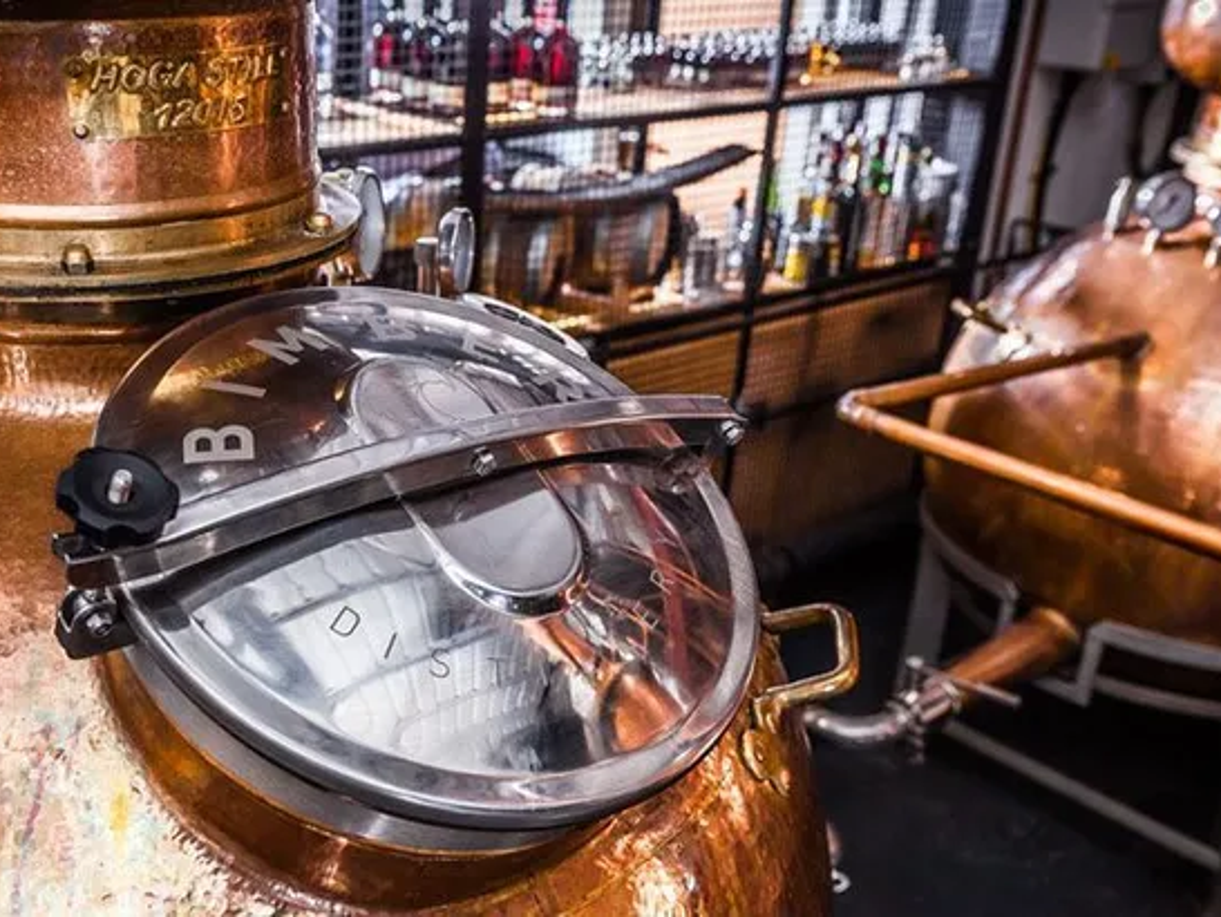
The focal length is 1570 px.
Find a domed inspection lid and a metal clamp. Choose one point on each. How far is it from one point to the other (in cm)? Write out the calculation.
Domed inspection lid: at (419, 558), depth ≈ 95.3 cm
Metal clamp: at (403, 477), depth ≈ 95.4 cm
Offset across the image ≈ 5.0 cm
Depth offset = 95.4 − 95.3 = 0.1 cm
Distance = √(offset across the image² + depth offset²) = √(5.0² + 0.1²) = 5.0 cm
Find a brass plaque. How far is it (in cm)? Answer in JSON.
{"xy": [177, 90], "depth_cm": 106.4}
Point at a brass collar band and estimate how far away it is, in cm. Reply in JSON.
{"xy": [83, 249], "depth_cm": 106.2}
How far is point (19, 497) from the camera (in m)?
1.081
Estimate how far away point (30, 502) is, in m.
1.078
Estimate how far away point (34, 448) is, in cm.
111.4
